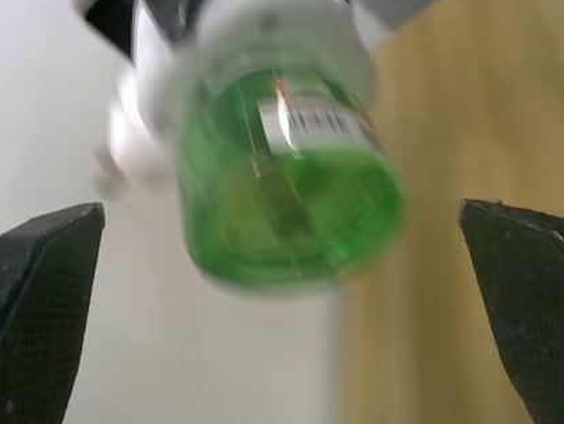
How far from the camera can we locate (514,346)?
0.088m

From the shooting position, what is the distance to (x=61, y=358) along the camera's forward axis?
0.075 meters

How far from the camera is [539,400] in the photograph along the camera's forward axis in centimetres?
8.2

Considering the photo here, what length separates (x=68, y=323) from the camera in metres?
0.078

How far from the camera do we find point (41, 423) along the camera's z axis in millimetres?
69

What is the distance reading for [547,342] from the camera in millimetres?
79

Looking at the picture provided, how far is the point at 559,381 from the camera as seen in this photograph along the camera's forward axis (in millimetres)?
77

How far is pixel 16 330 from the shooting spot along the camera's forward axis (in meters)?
0.063

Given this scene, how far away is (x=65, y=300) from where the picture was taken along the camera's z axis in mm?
77
